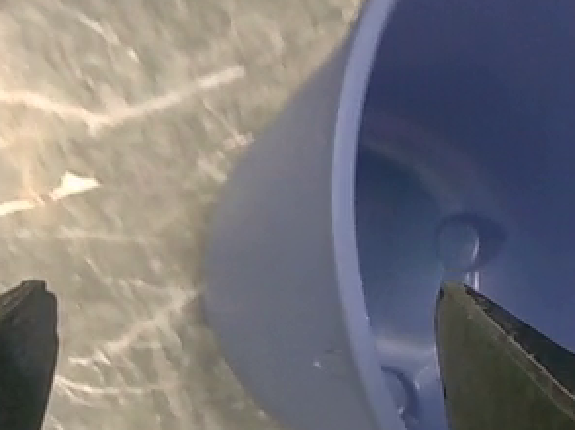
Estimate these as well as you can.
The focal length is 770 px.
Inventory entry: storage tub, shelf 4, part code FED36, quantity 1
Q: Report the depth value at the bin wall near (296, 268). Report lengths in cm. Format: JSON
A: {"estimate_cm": 23.8}
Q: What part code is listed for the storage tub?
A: The part code listed for the storage tub is FED36.
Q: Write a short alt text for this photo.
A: A close-up from a gripper's camera shows one dark finger reaching over the rim of an open container and the other outside it.
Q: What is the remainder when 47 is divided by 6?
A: The remainder is 5, because 6 times 7 is 42 and 47 minus 42 is 5.
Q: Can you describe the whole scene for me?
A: A blue-purple container with a pale rim fills the right side of the view, with its open inside visible. Two dark gripper fingers come in from the lower corners, and a mottled grey surface with pale streaks lies to the left.
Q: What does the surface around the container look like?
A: It is a mottled grey surface with pale, vein-like streaks, somewhat like marble.
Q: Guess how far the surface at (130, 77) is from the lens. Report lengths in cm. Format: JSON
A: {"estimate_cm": 45.0}
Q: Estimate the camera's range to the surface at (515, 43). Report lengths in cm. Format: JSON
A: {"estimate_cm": 34.8}
